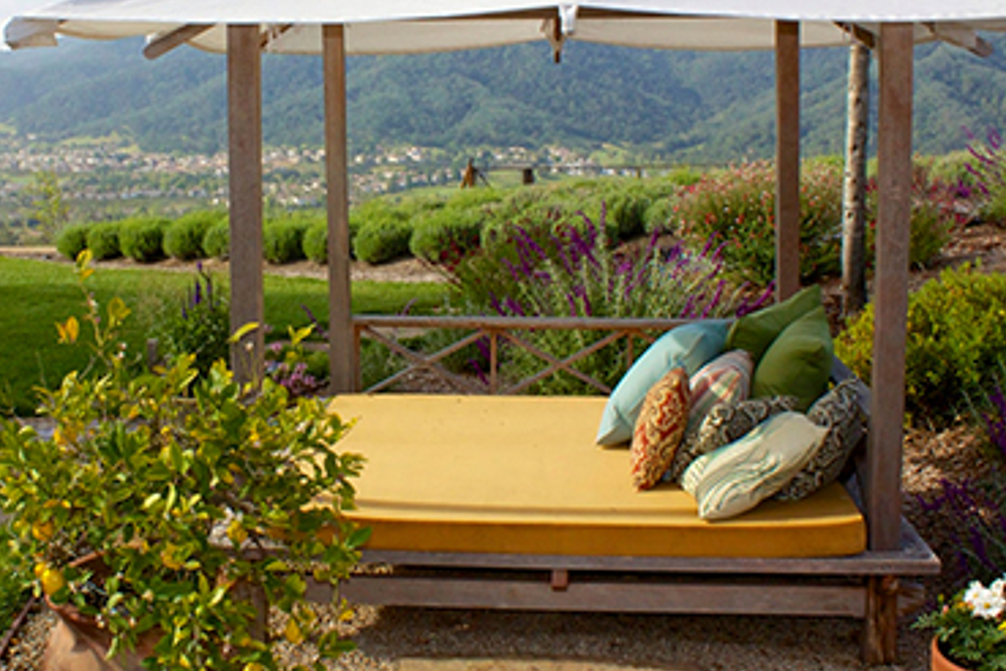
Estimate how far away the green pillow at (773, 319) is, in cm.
402.7
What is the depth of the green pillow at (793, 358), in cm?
359.0
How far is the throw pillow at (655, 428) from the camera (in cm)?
352.0
